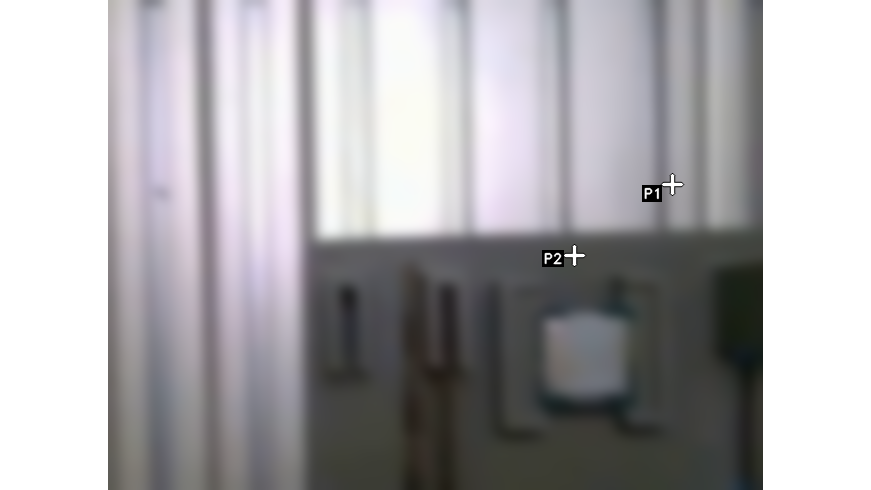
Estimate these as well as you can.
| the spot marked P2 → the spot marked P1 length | 51 millimetres |
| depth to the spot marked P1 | 340 millimetres |
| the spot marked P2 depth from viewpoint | 325 millimetres |
